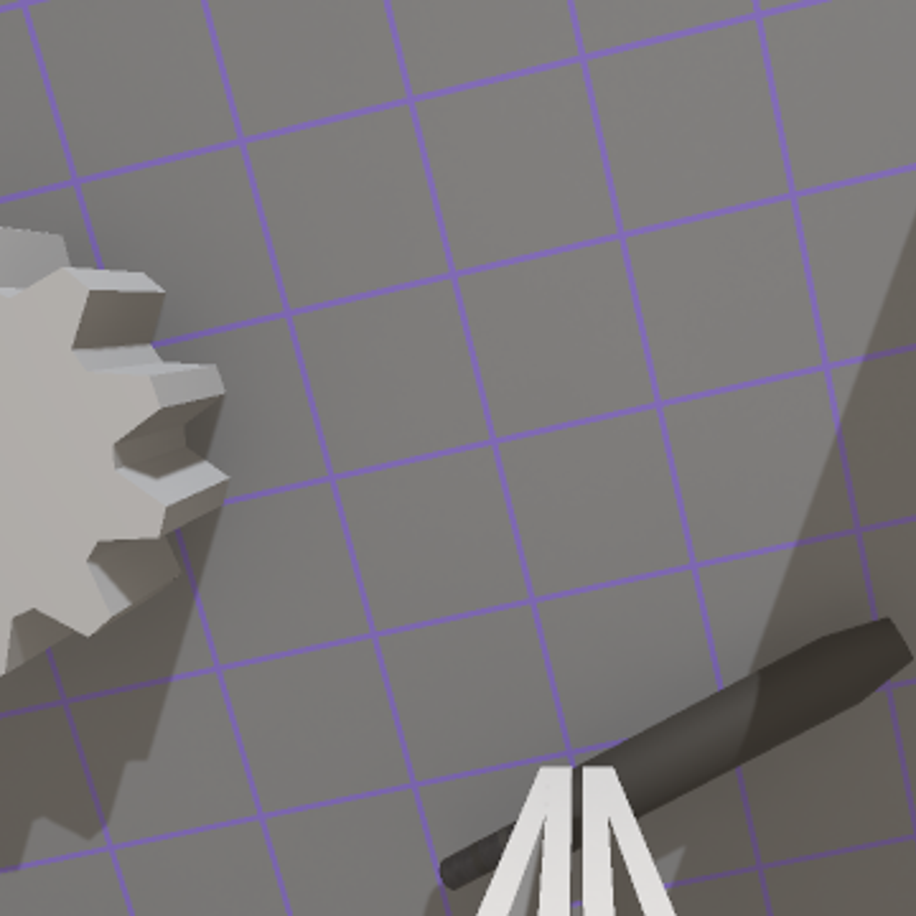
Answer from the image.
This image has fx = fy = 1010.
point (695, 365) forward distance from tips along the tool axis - 13 millimeters
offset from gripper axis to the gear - left by 49 millimeters; up by 42 millimeters
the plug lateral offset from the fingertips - right by 15 millimeters
